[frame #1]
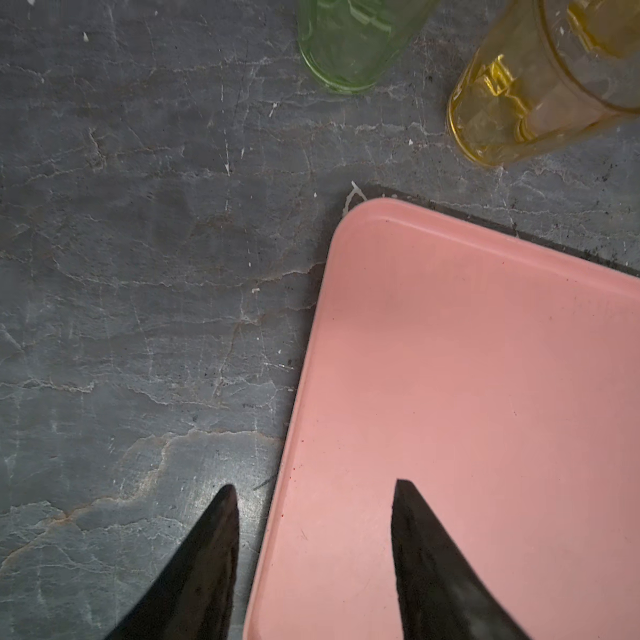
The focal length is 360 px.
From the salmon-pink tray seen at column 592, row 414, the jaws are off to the left as seen in the photo.
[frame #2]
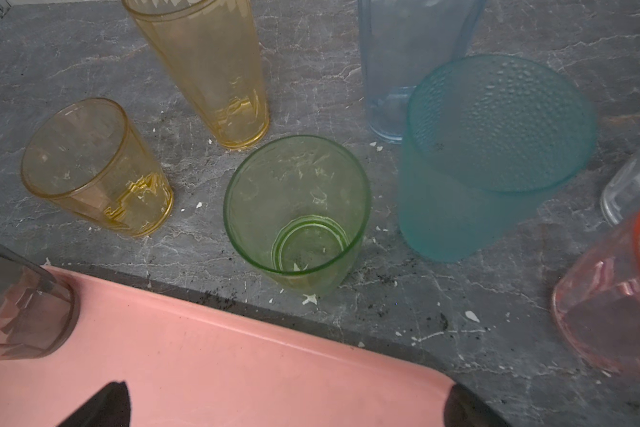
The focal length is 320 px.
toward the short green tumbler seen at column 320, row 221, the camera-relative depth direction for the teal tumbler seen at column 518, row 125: farther
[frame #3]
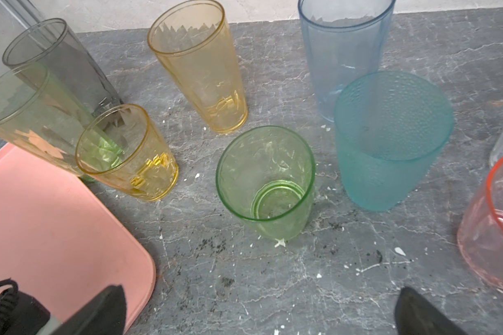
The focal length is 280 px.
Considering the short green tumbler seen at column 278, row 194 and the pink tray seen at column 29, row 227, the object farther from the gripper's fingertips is the pink tray.
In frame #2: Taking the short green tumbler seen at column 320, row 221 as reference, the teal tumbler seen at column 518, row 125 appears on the right side in the photo.
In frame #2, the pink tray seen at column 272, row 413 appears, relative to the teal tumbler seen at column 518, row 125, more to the left.
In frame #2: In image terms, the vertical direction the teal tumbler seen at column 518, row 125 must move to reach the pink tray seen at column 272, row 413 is down.
